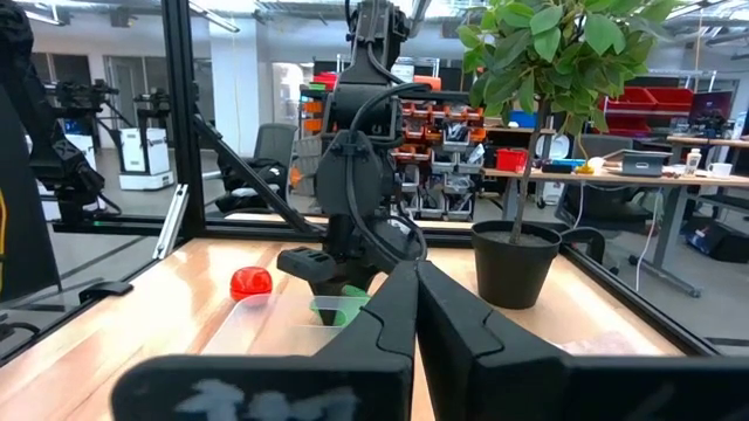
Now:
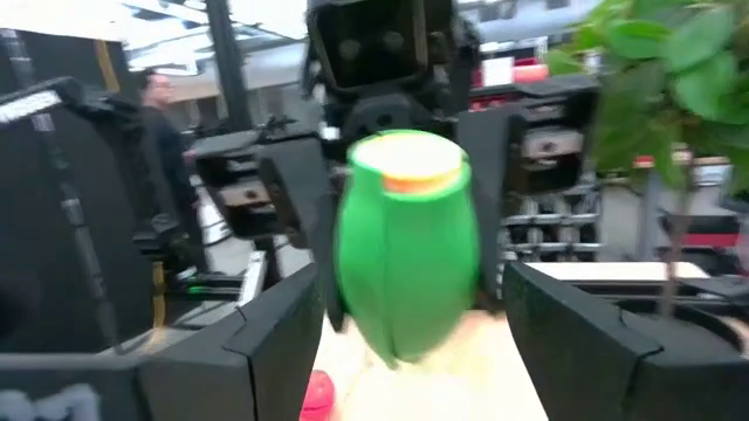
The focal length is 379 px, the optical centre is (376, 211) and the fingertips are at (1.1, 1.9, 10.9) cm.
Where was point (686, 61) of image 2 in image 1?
[541, 29]
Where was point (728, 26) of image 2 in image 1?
[561, 15]
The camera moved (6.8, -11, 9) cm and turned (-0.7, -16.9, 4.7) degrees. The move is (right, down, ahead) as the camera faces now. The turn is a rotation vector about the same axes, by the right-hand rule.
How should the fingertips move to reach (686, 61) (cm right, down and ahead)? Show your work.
In image 1: (541, 29)
Lens distortion: small
With the camera's turn undone = (541, 29) rotated by (0.7, 16.9, -4.7) degrees = (680, -34)
Parallax in y = -34 − 61 = -95 px
Pixels from centre = -34 − 211 = -245 px
Depth = (focal length × move down − pixels from centre × move ahead) ÷ parallax = (379 × (-11) − (-245) × 9) ÷ (-95) = (-4169 − (-2205)) ÷ (-95) = -1964 ÷ (-95) = 20.7 cm
Right of the camera ≈ 17.2 cm
Down from the camera ≈ -8.3 cm
Offset = (right, down, depth) − fingertips = (17.2, -8.3, 20.7) − (1.1, 1.9, 10.9) = (16.1, -10.2, 9.8) cm
If I closed now, would that point be between the fingertips? no
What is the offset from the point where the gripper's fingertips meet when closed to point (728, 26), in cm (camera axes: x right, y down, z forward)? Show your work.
In image 1: (561, 15)
Lens distortion: small
With the camera's turn undone = (561, 15) rotated by (0.7, 16.9, -4.7) degrees = (707, -58)
Parallax in y = -58 − 26 = -84 px
Pixels from centre = -58 − 211 = -269 px
Depth = (focal length × move down − pixels from centre × move ahead) ÷ parallax = (379 × (-11) − (-269) × 9) ÷ (-84) = (-4169 − (-2421)) ÷ (-84) = -1748 ÷ (-84) = 20.8 cm
Right of the camera ≈ 19.5 cm
Down from the camera ≈ -10.3 cm
Offset = (right, down, depth) − fingertips = (19.5, -10.3, 20.8) − (1.1, 1.9, 10.9) = (18.4, -12.2, 9.9) cm
If I closed now, would that point be between the fingertips? no
